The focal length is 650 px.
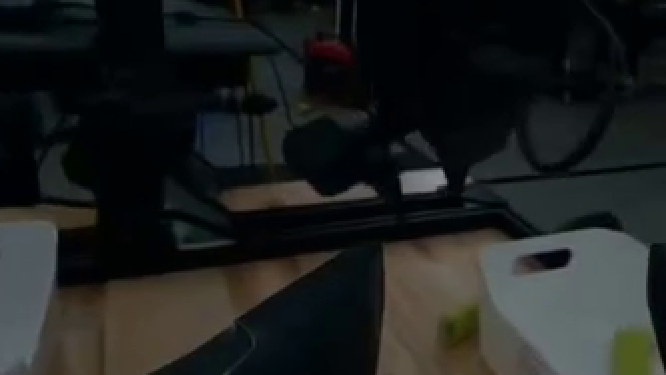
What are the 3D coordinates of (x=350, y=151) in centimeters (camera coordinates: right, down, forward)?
(1.3, -2.3, 41.6)

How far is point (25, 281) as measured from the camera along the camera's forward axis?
51.5 centimetres

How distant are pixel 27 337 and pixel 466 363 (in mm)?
312

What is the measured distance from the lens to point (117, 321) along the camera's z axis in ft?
1.78

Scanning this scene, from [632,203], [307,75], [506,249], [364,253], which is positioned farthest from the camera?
[307,75]

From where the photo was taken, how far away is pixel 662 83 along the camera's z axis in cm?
485.7

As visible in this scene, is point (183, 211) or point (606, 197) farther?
point (606, 197)

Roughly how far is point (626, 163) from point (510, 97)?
3.42m

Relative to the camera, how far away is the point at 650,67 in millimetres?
4828

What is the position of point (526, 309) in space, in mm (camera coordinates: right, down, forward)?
(150, 95, 490)

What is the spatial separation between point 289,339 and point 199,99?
53.5cm

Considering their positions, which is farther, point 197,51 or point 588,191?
point 588,191

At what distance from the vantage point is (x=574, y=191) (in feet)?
10.02

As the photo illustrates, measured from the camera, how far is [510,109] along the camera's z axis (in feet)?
1.25

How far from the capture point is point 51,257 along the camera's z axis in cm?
50.2

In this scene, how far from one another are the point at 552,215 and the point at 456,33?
2623 millimetres

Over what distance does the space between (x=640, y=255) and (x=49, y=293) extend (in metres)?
0.42

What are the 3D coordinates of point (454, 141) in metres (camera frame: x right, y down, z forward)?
(0.076, -0.029, 0.399)

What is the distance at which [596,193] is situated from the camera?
303.1 cm

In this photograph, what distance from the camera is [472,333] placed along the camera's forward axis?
51.3 cm

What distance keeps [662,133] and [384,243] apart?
12.812ft

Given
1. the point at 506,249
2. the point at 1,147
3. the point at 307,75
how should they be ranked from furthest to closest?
the point at 307,75 → the point at 1,147 → the point at 506,249

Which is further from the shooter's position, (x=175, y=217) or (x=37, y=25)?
(x=37, y=25)
